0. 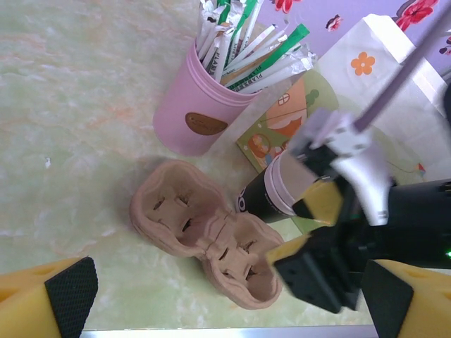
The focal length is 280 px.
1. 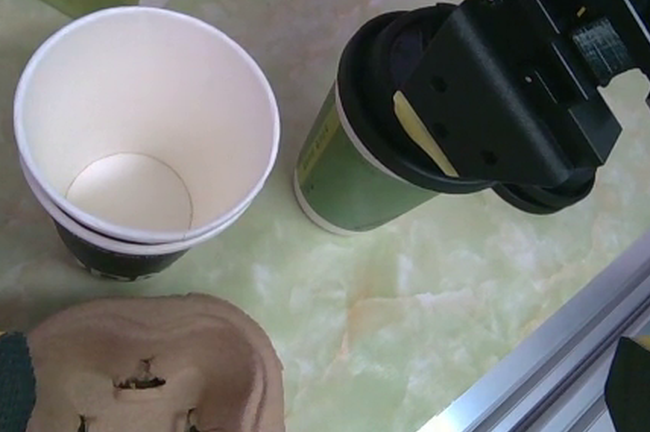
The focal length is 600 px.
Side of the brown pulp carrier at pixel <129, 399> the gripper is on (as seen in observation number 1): right
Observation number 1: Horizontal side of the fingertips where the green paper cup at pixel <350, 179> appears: right
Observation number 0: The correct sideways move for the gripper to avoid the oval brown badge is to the right.
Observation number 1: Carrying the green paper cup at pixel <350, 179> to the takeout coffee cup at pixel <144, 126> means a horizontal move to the left in the frame.
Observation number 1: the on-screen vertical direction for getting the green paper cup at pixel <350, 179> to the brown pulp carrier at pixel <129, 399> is down
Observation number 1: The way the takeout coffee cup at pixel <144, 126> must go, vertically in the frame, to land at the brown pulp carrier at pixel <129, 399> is down.
